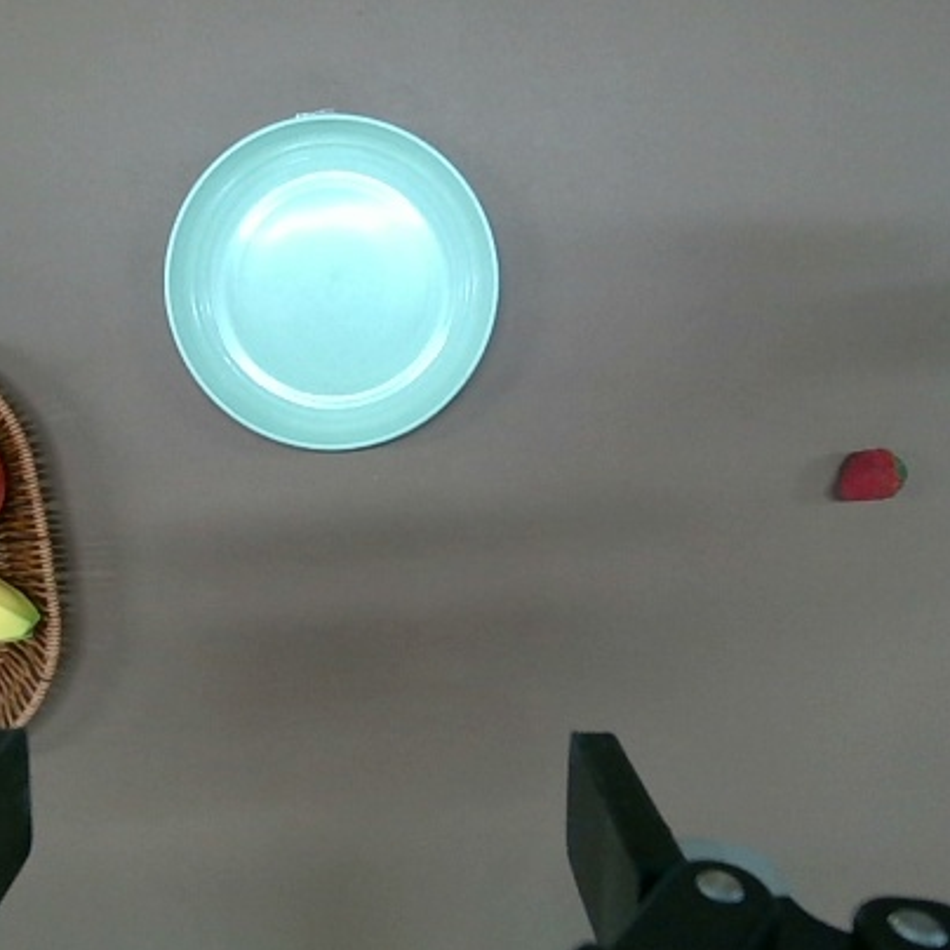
the plate located at (330, 264) above/below tool axis (wrist cam): up by 0.11 m
the plate located at (330, 264) along-axis distance ahead of gripper: 0.41 m
